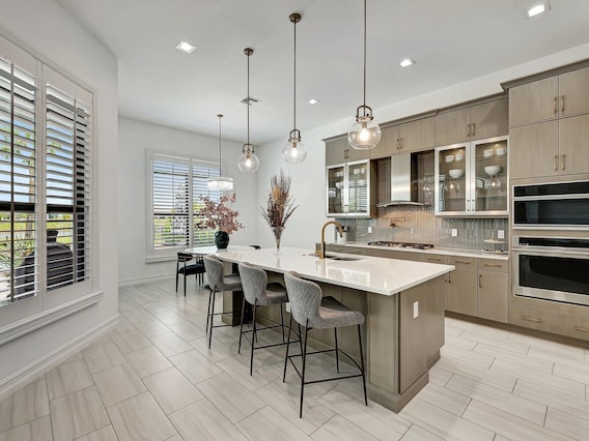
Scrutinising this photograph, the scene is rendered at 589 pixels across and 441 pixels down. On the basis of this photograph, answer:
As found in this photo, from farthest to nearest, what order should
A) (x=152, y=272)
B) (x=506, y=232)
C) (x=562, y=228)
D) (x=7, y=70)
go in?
(x=152, y=272), (x=506, y=232), (x=562, y=228), (x=7, y=70)

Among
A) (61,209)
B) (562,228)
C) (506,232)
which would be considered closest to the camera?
(61,209)

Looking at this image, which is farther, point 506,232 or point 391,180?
point 391,180

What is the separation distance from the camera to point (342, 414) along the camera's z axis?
1993 mm

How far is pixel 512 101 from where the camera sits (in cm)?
345

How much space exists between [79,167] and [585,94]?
5.11m

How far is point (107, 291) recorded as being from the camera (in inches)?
132

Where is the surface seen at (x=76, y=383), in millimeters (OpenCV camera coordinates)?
(-1763, 1316, 2282)

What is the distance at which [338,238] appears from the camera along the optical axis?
560cm

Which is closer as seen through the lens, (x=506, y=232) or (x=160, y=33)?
(x=160, y=33)

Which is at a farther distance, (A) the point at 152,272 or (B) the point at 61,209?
(A) the point at 152,272

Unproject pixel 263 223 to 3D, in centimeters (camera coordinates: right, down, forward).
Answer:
(-81, 7, 759)

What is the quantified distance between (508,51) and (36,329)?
5.55m

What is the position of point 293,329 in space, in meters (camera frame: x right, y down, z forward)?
(-0.01, 1.13, 3.04)

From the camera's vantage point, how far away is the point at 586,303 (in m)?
3.05

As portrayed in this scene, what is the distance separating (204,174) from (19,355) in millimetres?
4999

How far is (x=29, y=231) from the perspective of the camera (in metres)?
2.27

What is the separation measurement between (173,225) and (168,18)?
4204mm

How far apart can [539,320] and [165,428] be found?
375cm

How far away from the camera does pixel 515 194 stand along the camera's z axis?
3.43 m

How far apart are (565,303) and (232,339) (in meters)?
3.49

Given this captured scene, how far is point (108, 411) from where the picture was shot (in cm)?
196

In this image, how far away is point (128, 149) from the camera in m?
5.59
